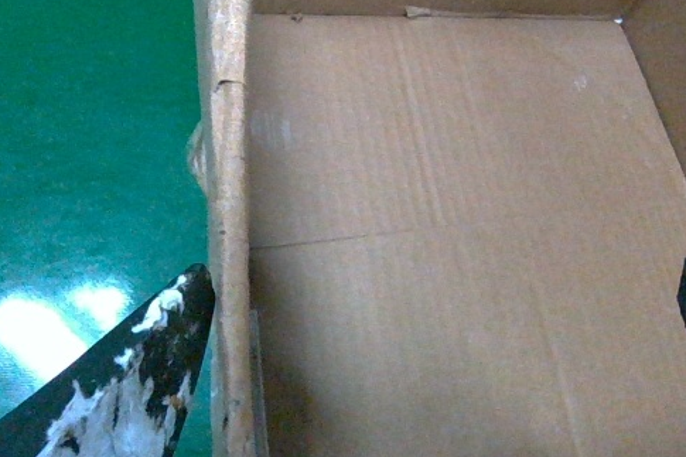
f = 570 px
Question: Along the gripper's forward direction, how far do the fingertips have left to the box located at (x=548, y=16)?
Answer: about 13.0 in

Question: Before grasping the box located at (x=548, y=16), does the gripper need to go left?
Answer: no

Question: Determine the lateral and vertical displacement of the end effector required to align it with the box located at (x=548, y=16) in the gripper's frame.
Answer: right 3.8 in; down 2.1 in

